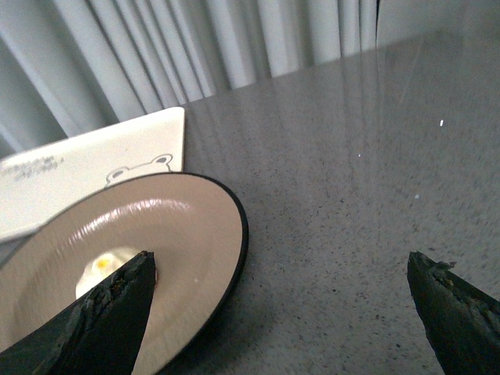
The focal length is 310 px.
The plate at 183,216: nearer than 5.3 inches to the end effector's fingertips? No
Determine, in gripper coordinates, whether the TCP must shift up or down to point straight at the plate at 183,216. Down
